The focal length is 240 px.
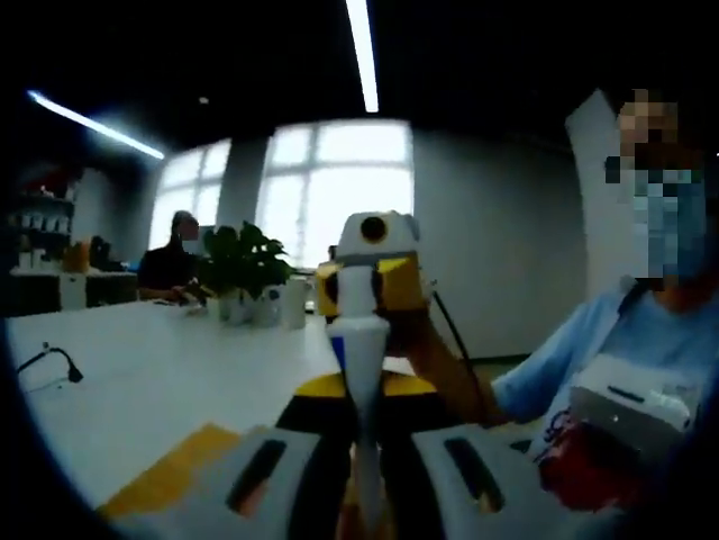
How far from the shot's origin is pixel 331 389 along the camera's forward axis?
0.090 metres

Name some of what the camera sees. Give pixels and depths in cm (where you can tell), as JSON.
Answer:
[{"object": "toothpaste", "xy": [360, 372], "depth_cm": 8.5}, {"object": "potted plant", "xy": [242, 264], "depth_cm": 75.6}, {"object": "white counter", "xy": [169, 372]}]

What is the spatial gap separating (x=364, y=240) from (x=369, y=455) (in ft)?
0.565

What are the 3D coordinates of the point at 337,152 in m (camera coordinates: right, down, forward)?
(-0.330, -1.324, 2.464)

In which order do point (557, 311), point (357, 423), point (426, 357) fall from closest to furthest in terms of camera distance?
point (357, 423) < point (426, 357) < point (557, 311)

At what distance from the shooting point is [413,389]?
0.287 feet

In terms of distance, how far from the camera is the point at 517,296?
7.109 ft

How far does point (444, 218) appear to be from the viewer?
90.26 inches

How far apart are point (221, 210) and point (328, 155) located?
1535 millimetres

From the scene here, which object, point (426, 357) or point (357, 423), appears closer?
point (357, 423)

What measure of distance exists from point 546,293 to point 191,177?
5040mm

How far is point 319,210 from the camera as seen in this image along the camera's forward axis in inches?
97.50

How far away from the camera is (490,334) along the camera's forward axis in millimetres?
2201

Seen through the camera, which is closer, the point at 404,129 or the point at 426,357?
the point at 426,357

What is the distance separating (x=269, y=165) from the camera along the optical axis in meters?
2.558

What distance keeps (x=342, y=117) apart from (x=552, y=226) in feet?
9.418

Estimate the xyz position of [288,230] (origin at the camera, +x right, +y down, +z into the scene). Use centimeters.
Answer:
(-87.4, -42.0, 250.9)

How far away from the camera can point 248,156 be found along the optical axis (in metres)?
2.541
